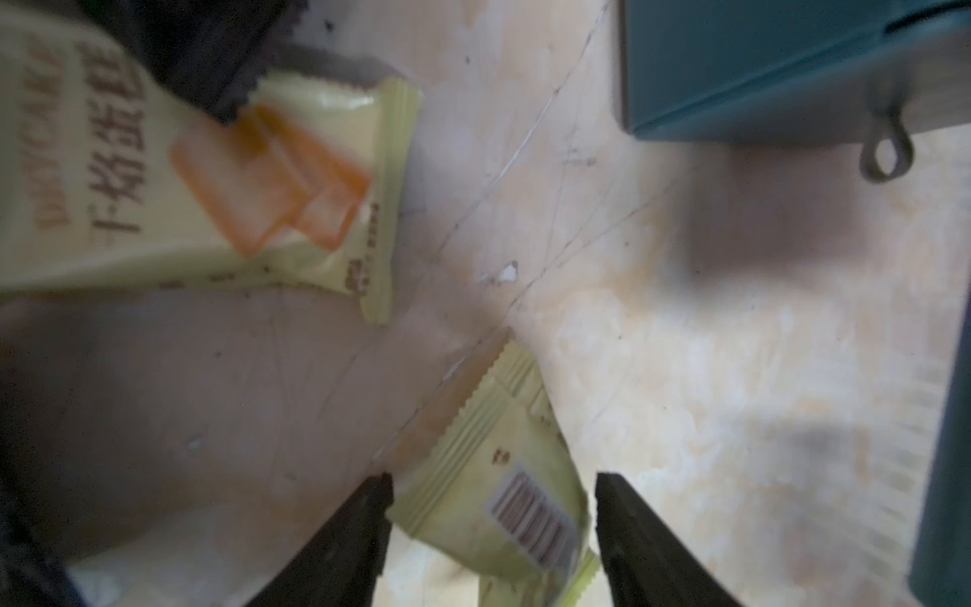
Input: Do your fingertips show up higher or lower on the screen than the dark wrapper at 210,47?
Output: lower
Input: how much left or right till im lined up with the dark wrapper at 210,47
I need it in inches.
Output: left: 1.8
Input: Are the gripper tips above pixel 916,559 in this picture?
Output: yes
